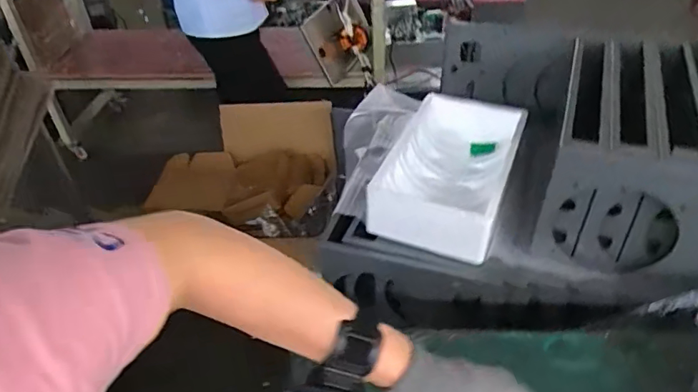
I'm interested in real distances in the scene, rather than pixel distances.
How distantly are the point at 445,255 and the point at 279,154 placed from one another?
45.24 inches

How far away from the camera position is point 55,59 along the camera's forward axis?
228.8cm

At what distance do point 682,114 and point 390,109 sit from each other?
0.721 m

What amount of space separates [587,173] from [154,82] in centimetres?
185.4

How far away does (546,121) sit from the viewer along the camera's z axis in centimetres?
133.6

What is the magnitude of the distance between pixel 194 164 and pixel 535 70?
131.8 cm

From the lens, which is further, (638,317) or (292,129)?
(292,129)

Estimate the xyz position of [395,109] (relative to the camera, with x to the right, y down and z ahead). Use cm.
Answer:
(13.6, -25.1, 146.9)

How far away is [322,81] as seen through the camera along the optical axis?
2.145 m

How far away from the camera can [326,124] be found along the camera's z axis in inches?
77.10

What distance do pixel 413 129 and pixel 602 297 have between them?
565 millimetres

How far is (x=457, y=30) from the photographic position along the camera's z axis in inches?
53.65

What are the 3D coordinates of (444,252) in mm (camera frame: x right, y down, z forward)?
(196, 117, 1038)

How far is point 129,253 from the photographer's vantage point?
30.6cm

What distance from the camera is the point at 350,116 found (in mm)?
1515

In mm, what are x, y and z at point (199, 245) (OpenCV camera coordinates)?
(-106, 35, 358)

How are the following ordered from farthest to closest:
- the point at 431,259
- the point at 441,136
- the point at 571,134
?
the point at 441,136
the point at 431,259
the point at 571,134

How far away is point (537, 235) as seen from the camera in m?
0.989

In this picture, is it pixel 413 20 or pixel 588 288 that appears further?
pixel 413 20

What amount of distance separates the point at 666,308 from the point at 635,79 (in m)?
0.500

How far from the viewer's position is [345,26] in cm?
207.5

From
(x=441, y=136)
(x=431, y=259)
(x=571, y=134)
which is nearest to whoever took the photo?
(x=571, y=134)
